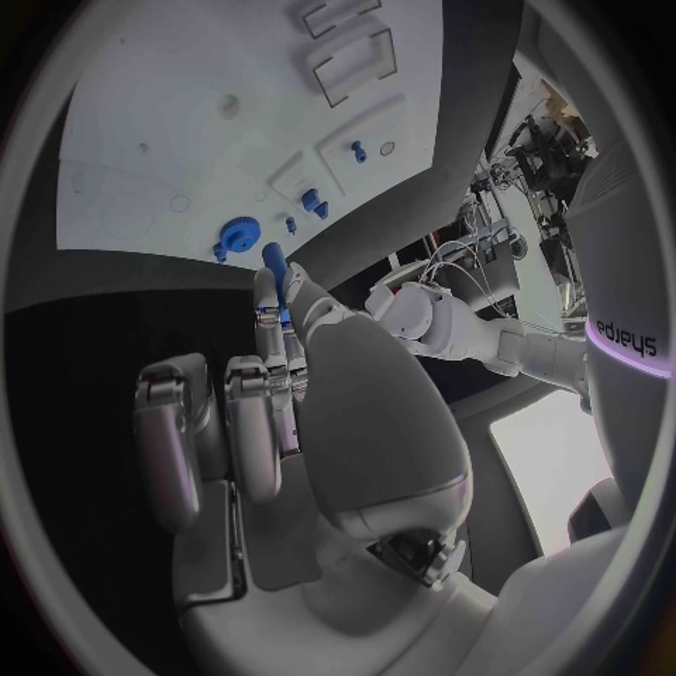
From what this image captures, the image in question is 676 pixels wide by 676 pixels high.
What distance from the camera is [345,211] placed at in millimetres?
324

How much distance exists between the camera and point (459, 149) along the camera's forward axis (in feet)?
0.760

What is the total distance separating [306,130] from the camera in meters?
0.149

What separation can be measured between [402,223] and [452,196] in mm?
156

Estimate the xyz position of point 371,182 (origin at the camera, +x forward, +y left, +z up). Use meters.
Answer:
(0.264, -0.062, 0.201)

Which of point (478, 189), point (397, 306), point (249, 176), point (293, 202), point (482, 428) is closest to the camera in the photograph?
point (249, 176)

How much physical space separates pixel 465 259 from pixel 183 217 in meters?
1.659

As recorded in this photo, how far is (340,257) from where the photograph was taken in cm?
52.6

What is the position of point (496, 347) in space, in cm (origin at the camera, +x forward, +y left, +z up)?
(33.2, -36.8, -1.7)

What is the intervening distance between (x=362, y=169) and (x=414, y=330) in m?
0.209

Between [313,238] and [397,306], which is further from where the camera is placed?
[313,238]

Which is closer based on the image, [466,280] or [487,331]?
[487,331]

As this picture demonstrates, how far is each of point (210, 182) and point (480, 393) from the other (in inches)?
114.85

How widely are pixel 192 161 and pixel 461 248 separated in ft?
5.159

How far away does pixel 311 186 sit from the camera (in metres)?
0.228

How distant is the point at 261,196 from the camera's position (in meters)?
0.209

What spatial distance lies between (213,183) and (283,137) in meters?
0.086

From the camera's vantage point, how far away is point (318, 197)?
0.255 metres

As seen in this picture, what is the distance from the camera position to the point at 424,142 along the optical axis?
20.6 cm

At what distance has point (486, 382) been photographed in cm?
200.4

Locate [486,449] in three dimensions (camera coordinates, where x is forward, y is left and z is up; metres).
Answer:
(1.723, -1.903, -1.117)

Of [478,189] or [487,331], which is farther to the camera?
[478,189]

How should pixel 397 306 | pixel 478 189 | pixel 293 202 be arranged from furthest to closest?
1. pixel 478 189
2. pixel 397 306
3. pixel 293 202
